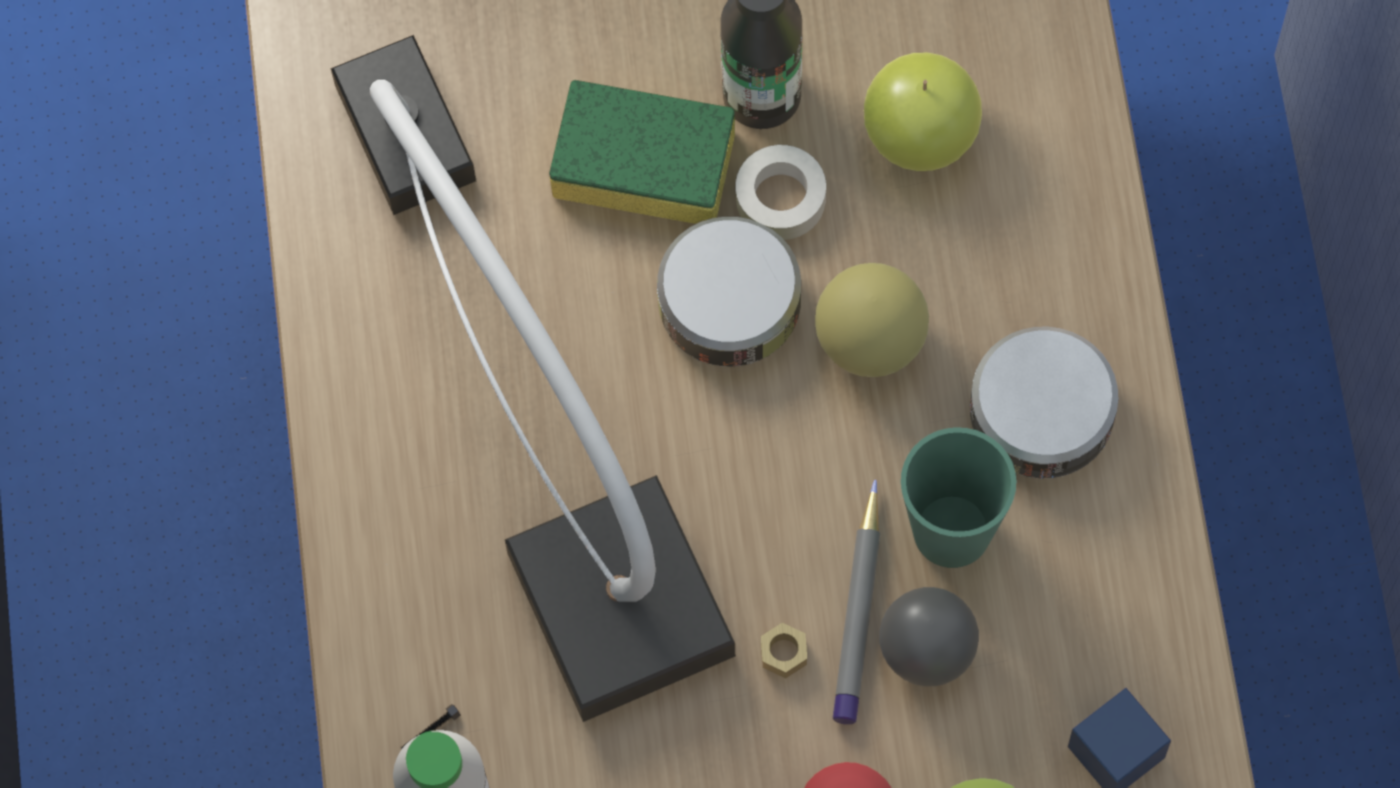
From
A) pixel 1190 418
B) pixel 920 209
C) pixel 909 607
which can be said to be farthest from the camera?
pixel 1190 418

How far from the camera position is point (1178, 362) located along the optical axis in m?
2.981

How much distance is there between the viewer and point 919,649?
7.207 feet

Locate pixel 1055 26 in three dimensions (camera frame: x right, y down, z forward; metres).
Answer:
(0.217, -0.225, 2.387)

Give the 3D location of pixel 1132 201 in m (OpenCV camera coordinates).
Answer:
(0.260, -0.116, 2.346)

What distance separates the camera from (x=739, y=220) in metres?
2.309

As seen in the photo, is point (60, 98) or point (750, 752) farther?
point (60, 98)

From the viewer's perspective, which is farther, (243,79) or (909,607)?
(243,79)

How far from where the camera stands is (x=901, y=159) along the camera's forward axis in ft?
7.608

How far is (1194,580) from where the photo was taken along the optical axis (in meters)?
2.262

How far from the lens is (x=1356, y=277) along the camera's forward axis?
2859mm

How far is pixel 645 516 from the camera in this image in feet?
7.380

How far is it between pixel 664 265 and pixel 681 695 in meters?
0.255

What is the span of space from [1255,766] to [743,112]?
2.566ft

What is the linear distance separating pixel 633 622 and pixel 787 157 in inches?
12.11

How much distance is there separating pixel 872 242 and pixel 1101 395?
0.175 meters

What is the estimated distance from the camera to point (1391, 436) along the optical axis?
2807mm
